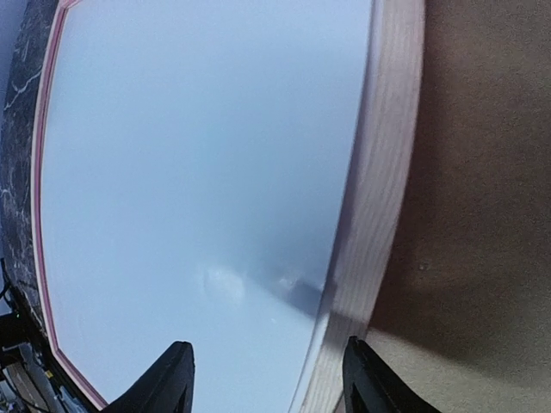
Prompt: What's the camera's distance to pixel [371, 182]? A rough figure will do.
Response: 9 cm

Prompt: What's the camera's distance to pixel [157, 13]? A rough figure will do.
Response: 15 cm

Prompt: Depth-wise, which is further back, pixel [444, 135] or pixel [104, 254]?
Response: pixel [104, 254]

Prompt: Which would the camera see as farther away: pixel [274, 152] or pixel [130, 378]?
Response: pixel [130, 378]

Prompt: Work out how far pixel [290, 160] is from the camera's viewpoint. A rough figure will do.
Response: 12 cm

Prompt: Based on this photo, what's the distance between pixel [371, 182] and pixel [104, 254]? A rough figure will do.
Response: 19 cm

